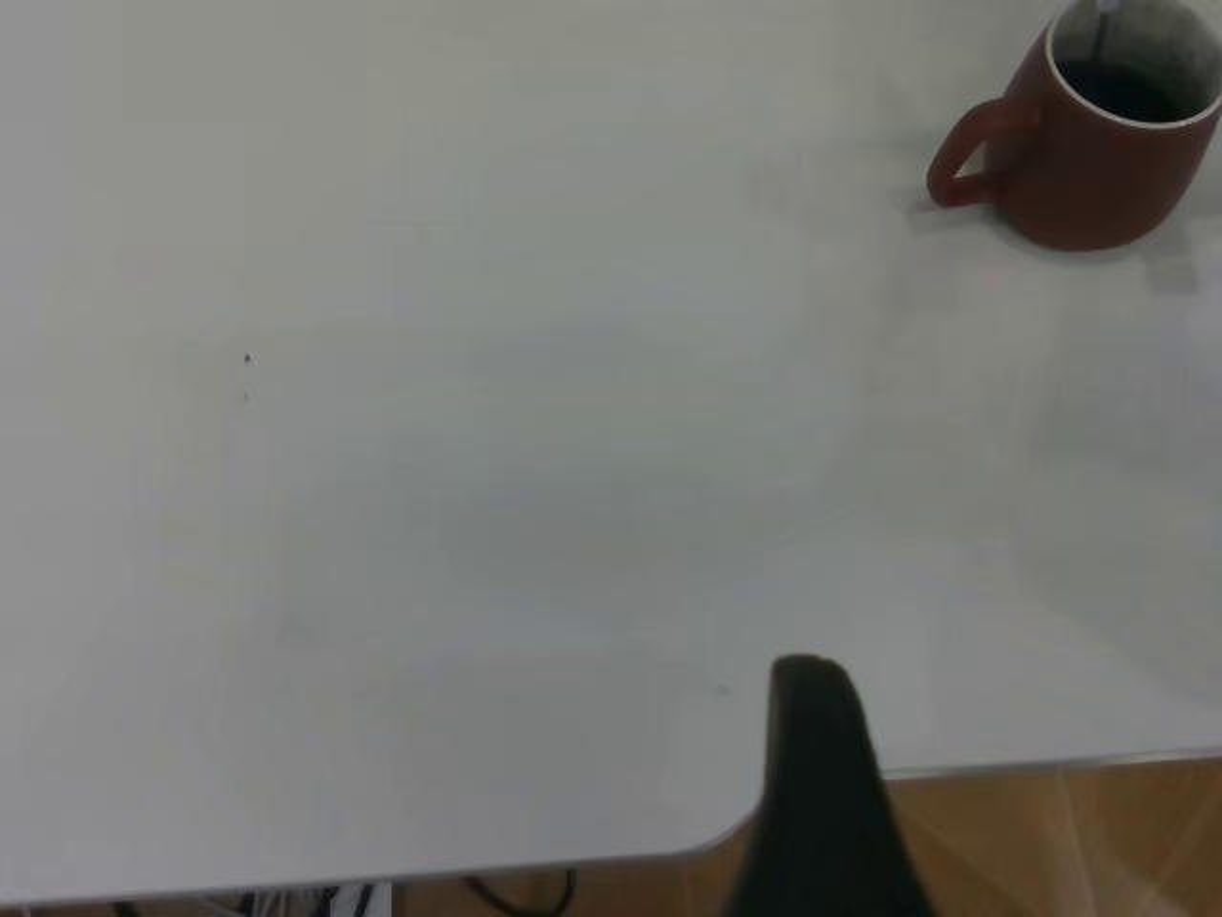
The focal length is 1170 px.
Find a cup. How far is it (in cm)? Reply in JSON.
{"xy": [1108, 144], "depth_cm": 51.6}
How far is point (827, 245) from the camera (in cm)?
57.5
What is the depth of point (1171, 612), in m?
0.492
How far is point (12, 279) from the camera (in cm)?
56.5
